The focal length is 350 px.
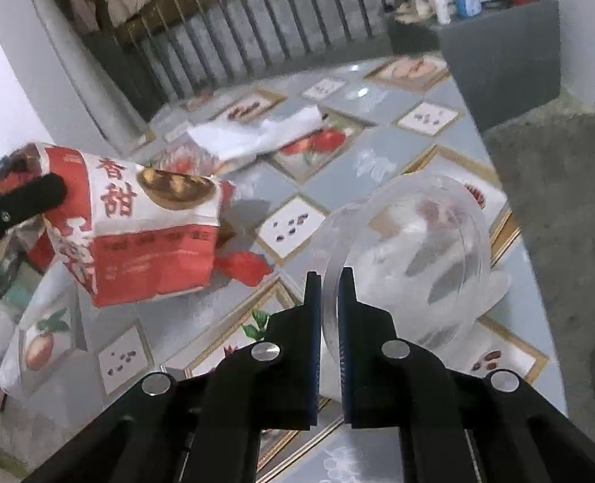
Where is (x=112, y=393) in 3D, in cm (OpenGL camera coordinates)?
(-16.7, -14.1, -26.6)

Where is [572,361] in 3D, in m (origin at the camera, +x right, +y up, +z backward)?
(0.529, -0.260, -0.513)

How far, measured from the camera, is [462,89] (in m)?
0.920

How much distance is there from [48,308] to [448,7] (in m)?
1.138

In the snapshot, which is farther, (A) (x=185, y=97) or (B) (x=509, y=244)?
(A) (x=185, y=97)

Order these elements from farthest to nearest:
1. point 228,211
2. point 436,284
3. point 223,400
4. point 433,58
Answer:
point 433,58
point 228,211
point 436,284
point 223,400

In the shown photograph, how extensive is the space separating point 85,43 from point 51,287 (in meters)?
1.739

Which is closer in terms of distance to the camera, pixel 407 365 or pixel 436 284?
pixel 407 365

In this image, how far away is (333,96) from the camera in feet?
1.618

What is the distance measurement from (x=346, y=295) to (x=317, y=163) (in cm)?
30.3

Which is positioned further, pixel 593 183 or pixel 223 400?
pixel 593 183

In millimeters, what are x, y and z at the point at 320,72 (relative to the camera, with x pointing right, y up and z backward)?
(38, 302, -582)

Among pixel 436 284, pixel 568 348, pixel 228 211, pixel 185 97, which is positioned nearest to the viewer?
pixel 436 284

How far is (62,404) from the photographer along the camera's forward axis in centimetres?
27.1

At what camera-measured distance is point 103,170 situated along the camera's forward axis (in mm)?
193

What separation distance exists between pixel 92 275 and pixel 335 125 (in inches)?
13.51

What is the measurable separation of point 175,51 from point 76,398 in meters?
2.651

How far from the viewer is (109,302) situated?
8.38 inches

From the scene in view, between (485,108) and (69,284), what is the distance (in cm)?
119.5

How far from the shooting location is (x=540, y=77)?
93.3 centimetres

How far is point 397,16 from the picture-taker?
3.126 ft

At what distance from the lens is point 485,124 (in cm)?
102.3

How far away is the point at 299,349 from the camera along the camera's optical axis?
0.086 metres
